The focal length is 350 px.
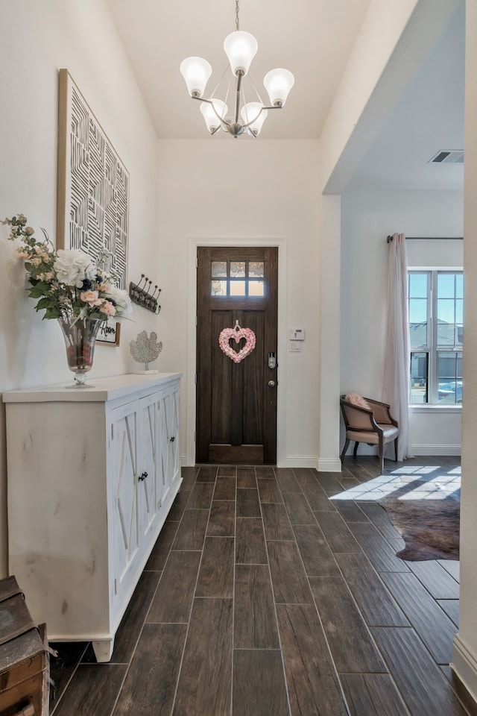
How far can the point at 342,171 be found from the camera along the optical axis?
10.3ft

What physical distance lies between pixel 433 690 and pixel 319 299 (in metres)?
3.05

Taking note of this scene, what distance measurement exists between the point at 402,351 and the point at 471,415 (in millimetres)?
2998

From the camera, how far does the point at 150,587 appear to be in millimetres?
1771

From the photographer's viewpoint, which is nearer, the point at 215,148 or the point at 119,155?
the point at 119,155

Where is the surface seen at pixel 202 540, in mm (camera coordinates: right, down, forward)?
(-227, 1146, 2207)

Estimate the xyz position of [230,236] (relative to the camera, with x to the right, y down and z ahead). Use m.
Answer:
(-0.08, -1.29, 3.72)

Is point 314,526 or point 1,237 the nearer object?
point 1,237

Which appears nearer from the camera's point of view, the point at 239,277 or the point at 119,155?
the point at 119,155

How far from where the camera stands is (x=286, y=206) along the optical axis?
146 inches

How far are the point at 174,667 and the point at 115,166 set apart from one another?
2734mm

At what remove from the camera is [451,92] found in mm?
2705

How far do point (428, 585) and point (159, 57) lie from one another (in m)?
3.93

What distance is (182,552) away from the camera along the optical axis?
2.07 metres

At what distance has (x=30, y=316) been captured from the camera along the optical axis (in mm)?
1435

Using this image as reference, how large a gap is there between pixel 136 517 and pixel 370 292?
143 inches

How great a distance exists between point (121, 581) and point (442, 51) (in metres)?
3.60

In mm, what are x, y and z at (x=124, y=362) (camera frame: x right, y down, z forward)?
(-862, 37, 2664)

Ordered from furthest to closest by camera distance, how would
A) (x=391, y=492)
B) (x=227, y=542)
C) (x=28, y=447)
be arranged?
(x=391, y=492) → (x=227, y=542) → (x=28, y=447)

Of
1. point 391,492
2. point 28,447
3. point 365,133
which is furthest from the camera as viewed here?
point 391,492

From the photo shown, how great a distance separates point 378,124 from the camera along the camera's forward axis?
2459 millimetres

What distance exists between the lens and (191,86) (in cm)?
201

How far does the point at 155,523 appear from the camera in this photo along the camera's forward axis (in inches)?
82.0
